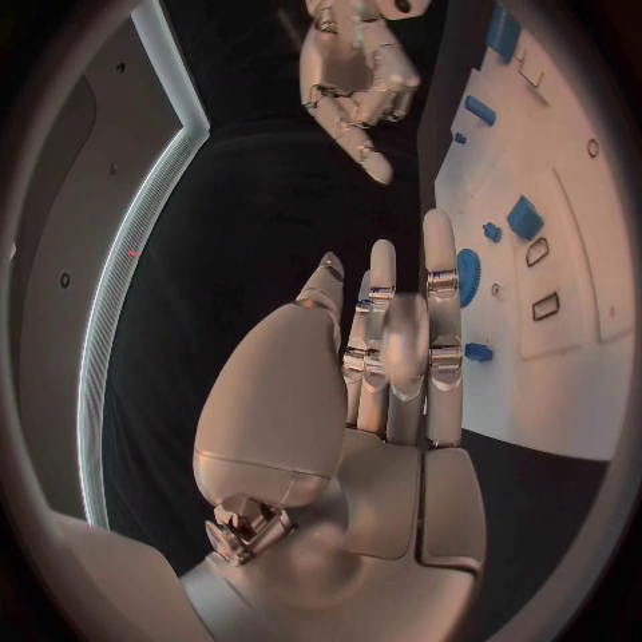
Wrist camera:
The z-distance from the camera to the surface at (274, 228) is 697 millimeters.
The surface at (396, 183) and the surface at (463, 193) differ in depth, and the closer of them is the surface at (463, 193).
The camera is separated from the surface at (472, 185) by 176 millimeters.
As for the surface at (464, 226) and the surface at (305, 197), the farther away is the surface at (305, 197).
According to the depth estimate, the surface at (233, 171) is 813 millimeters from the camera.
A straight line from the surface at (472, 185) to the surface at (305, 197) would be 680 millimeters long.
